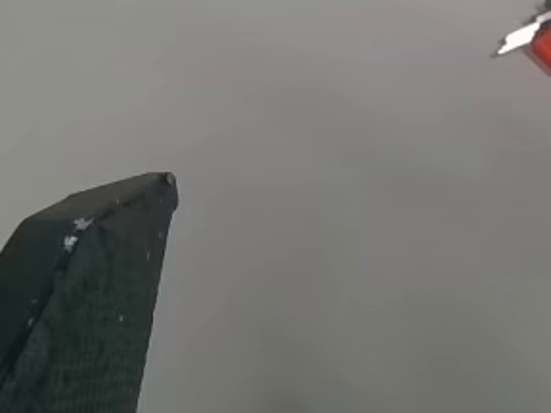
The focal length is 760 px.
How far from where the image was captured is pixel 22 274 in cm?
7.2

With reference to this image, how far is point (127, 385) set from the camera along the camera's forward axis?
0.09 meters

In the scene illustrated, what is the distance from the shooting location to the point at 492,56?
0.23 meters

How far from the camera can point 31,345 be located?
0.07m

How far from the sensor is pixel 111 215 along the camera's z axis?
0.08m

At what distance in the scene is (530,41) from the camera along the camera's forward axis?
0.23 metres

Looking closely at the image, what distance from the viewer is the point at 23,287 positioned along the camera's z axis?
0.07m
